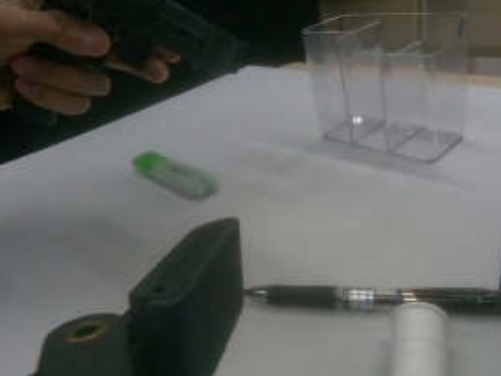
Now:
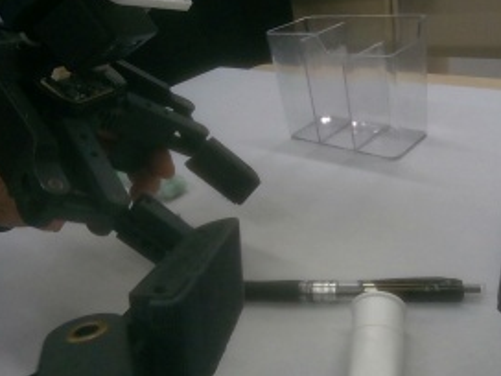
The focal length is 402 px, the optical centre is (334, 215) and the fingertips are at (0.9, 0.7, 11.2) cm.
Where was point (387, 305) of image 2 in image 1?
[430, 317]
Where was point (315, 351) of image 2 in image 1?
[352, 361]
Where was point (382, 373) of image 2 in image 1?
out of view
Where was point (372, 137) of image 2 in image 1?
[407, 139]
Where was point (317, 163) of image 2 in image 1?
[349, 164]
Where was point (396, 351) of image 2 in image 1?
[440, 366]
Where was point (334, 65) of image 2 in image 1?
[370, 64]
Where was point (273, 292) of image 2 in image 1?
[306, 297]
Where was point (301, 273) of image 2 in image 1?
[334, 279]
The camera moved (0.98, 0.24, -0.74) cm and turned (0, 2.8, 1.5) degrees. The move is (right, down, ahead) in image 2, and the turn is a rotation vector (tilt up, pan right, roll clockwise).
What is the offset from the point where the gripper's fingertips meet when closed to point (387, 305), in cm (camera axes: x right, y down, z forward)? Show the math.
Match in image 1: (430, 317)
Lens distortion: small
Without the rotation = (430, 317) rotated by (0, -2.8, -1.5) degrees = (412, 314)
Disparity in x = 412 - 387 = 25 px
Pixels from centre = 412 - 334 = 78 px
Depth = (focal length · move right - pixels from centre · move ahead) / disparity = (402 · 0.98 - 78 · (-0.74)) / 25 = (393.96 - (-57.72)) / 25 = 451.68 / 25 = 18.1 cm
Right of the camera = (x - centre x) · depth / focal length = (387 - 334) · 18.1 / 402 = 2.4 cm
Down from the camera = (y - centre y) · depth / focal length = (305 - 215) · 18.1 / 402 = 4.1 cm
From the fingertips = (right, down, depth) - fingertips = (2.4, 4.1, 18.1) - (0.9, 0.7, 11.2) = (1.5, 3.4, 6.9) cm
Would the fingertips close on that exact spot? no
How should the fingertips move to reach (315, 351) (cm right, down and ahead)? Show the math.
Match in image 1: (352, 361)
Lens distortion: small
Without the rotation = (352, 361) rotated by (0, -2.8, -1.5) degrees = (336, 361)
Disparity in x = 336 - 315 = 21 px
Pixels from centre = 336 - 334 = 2 px
Depth = (focal length · move right - pixels from centre · move ahead) / disparity = (402 · 0.98 - 2 · (-0.74)) / 21 = (393.96 - (-1.48)) / 21 = 395.44 / 21 = 18.8 cm
Right of the camera = (x - centre x) · depth / focal length = (315 - 334) · 18.8 / 402 = -0.9 cm
Down from the camera = (y - centre y) · depth / focal length = (351 - 215) · 18.8 / 402 = 6.4 cm
From the fingertips = (right, down, depth) - fingertips = (-0.9, 6.4, 18.8) - (0.9, 0.7, 11.2) = (-1.8, 5.7, 7.6) cm
Would the fingertips close on that exact spot? no
